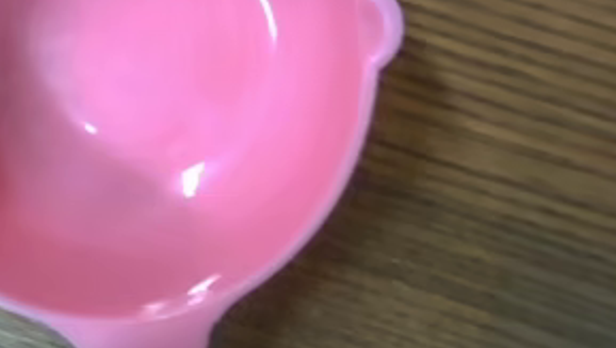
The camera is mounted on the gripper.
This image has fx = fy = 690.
Of the surface at (x=182, y=310) and the surface at (x=593, y=1), the more remote from the camera is the surface at (x=593, y=1).
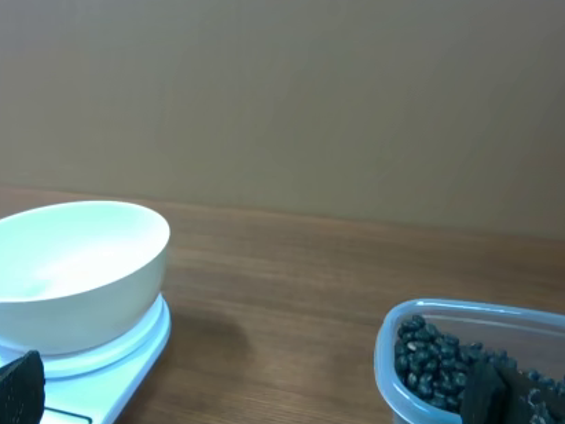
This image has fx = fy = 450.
Of the surface at (x=6, y=154) and the surface at (x=469, y=269), the more remote from the camera is the surface at (x=6, y=154).
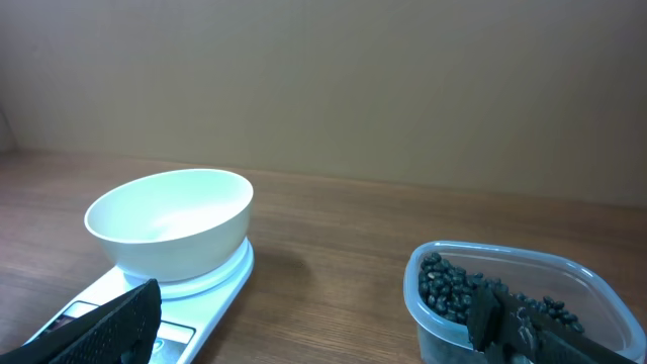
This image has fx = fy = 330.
Of the surface at (x=416, y=241) and the surface at (x=343, y=188), the more remote from the camera is the surface at (x=343, y=188).
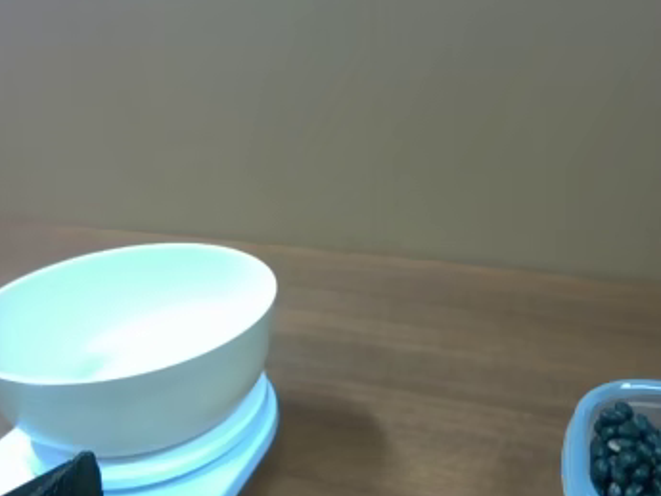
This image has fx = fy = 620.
Of the surface at (x=58, y=483) and the surface at (x=261, y=169), the more remote from the camera is the surface at (x=261, y=169).
